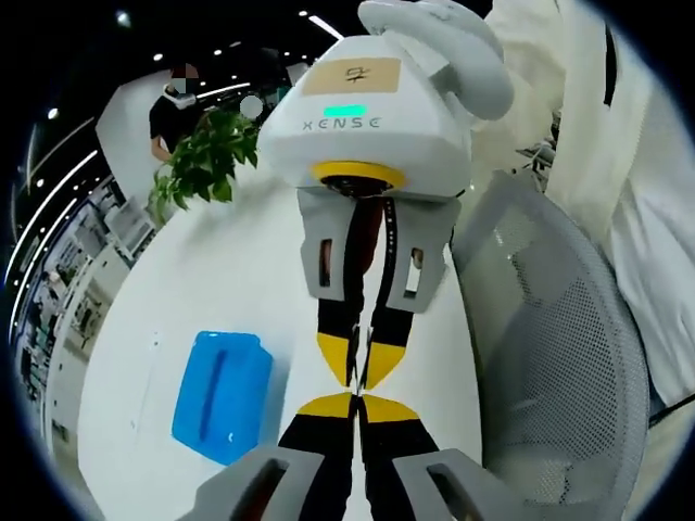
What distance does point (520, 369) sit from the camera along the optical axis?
0.636 ft

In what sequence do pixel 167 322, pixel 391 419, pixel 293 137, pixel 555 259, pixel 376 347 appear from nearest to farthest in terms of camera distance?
pixel 293 137
pixel 391 419
pixel 376 347
pixel 555 259
pixel 167 322

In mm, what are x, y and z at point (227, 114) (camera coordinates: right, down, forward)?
(-356, -452, 415)

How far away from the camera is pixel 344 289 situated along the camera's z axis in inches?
4.84

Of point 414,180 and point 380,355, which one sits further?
point 380,355

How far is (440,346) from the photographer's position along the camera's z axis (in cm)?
25.9

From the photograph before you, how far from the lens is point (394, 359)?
0.419 feet

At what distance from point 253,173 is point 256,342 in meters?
0.893

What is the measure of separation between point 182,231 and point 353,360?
86.6 centimetres

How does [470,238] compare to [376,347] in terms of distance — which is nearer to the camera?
[376,347]

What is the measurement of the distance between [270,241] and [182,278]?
10.65 inches

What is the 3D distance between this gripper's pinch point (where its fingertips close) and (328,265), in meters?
0.071

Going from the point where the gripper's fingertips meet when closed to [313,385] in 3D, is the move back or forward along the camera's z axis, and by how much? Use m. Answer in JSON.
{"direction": "forward", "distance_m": 0.140}

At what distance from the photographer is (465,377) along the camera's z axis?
22.8 centimetres

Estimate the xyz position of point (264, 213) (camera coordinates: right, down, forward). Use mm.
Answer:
(-258, -187, 562)

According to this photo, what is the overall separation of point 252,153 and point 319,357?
2.011 ft

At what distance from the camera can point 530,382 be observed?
0.173 metres

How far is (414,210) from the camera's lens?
103 millimetres

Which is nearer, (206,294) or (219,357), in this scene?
(219,357)

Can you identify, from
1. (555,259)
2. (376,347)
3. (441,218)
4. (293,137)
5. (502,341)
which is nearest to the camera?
(293,137)

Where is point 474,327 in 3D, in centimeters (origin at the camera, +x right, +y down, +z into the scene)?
(16.0, 6.3, 29.0)

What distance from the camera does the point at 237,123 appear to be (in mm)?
445

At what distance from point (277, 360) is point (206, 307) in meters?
0.215

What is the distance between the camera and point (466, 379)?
22.6cm

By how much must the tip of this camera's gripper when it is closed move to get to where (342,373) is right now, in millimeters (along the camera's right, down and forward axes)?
(-15, 0, 24)

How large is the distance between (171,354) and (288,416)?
0.290m

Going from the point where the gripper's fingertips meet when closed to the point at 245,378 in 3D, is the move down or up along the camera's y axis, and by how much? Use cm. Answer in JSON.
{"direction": "down", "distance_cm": 5.0}
